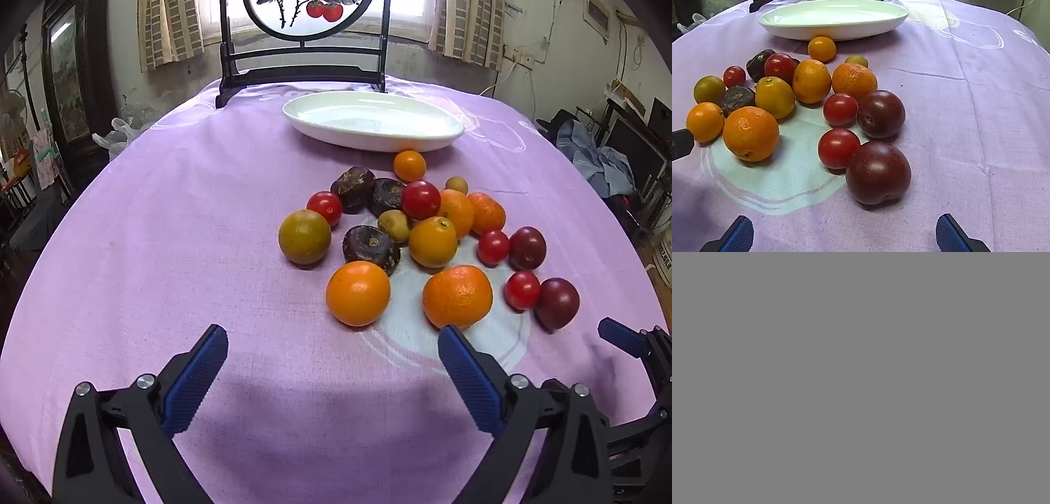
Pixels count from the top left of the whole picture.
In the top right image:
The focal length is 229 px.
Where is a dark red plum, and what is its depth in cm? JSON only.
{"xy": [877, 172], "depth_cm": 12.9}
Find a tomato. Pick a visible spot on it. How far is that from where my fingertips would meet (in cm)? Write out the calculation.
Where the fingertips would meet: pixel (847, 215), depth ≈ 12.9 cm
Tomato: pixel (838, 147), depth ≈ 15.6 cm
Ahead = object depth − fingertip depth = 15.6 − 12.9 = 2.7 cm
Right of the fingertips ≈ -0.6 cm
Down from the fingertips ≈ -4.0 cm
Total distance = √(ahead² + right² + down²) = √(2.7² + (-0.6)² + (-4.0)²) = 4.9 cm
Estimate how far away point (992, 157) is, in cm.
17.0
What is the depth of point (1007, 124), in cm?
19.5
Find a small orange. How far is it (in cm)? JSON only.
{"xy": [705, 121], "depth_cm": 17.4}
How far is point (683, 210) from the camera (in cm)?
14.6
